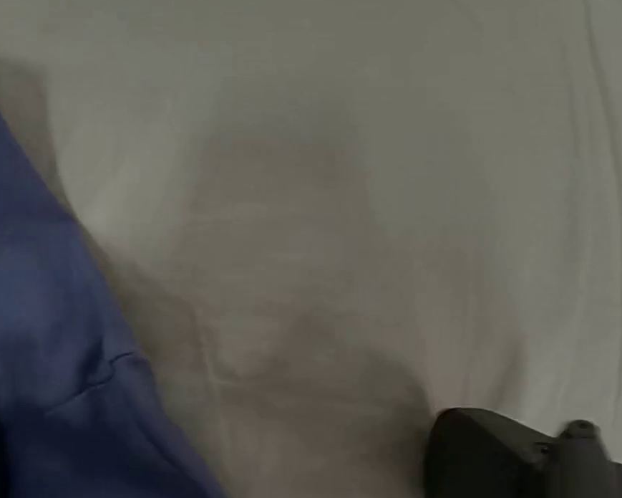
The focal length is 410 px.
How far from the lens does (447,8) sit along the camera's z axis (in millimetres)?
169

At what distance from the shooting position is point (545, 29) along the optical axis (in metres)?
0.194

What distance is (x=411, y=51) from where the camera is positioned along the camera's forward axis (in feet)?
0.502

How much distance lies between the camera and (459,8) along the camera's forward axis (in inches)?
6.79

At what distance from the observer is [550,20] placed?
20.0 centimetres

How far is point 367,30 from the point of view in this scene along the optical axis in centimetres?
15.0

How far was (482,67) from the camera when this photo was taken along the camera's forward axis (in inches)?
6.45
